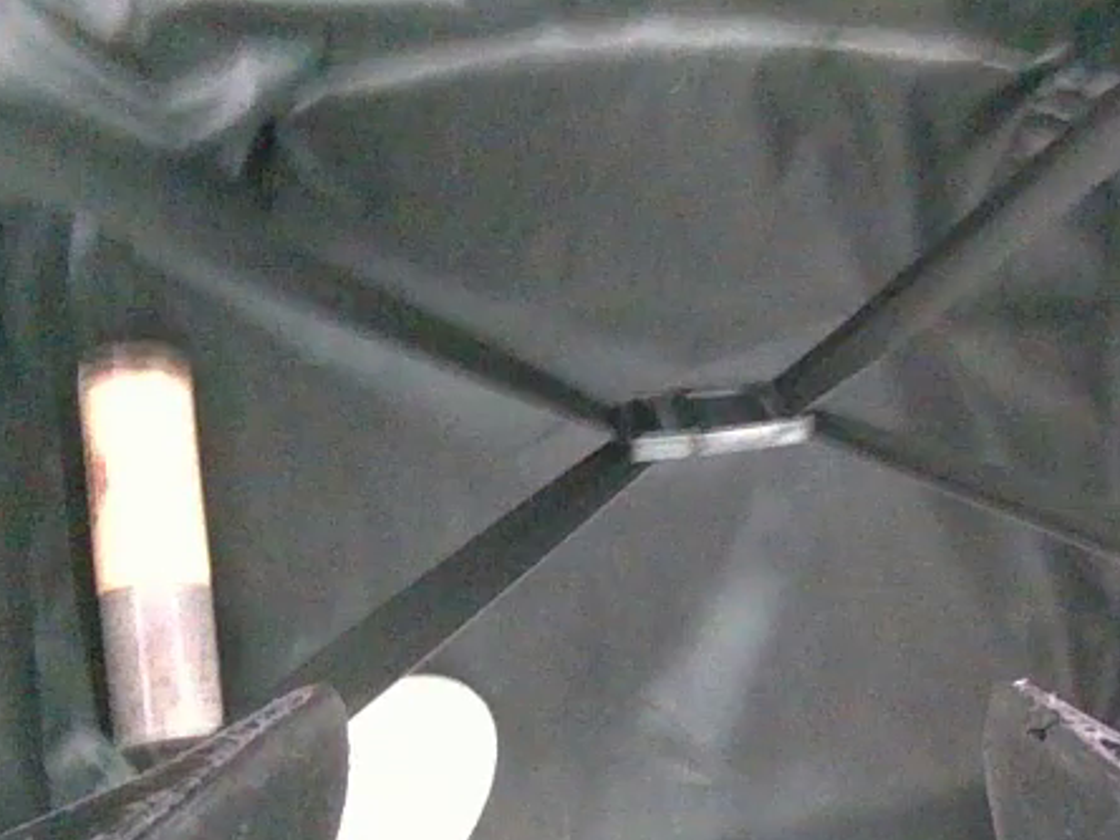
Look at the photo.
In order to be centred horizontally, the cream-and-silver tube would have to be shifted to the right.
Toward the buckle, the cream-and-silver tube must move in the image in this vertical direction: up.
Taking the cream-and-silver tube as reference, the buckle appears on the right side in the photo.
